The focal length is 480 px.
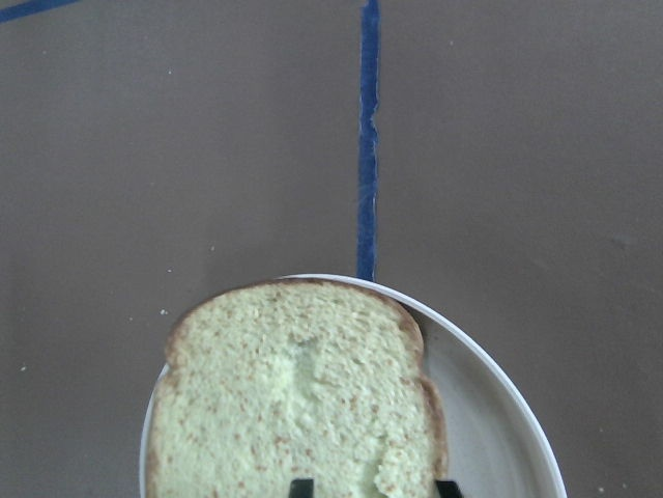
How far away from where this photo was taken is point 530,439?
0.615ft

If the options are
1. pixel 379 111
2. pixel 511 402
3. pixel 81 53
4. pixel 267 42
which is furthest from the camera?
pixel 81 53

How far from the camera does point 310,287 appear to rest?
0.20 m

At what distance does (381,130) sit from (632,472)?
0.18 m

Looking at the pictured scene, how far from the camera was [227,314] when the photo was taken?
205 millimetres

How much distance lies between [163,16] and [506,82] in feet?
0.68

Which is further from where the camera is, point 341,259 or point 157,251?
point 157,251

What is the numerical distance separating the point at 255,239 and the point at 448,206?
0.10 m

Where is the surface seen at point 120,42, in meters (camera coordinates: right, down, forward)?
(-0.134, -0.130, 0.302)

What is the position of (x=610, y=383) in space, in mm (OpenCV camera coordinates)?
(113, 55, 195)

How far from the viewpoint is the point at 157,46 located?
0.29 meters

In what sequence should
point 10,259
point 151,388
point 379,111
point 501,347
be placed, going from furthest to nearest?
point 10,259 > point 151,388 > point 379,111 > point 501,347

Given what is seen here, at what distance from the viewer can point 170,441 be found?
0.20 meters

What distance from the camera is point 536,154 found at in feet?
0.68

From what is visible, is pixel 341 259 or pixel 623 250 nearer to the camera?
pixel 623 250

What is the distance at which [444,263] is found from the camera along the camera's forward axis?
22.1 cm

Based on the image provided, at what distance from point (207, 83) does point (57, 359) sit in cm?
20.4

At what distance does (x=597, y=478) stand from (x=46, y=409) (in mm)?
323

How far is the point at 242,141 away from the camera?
0.27 m

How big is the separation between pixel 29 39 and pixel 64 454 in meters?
0.28

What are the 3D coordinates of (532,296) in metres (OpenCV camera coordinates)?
(0.086, 0.021, 0.207)

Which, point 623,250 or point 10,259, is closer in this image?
point 623,250

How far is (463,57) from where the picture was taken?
221mm
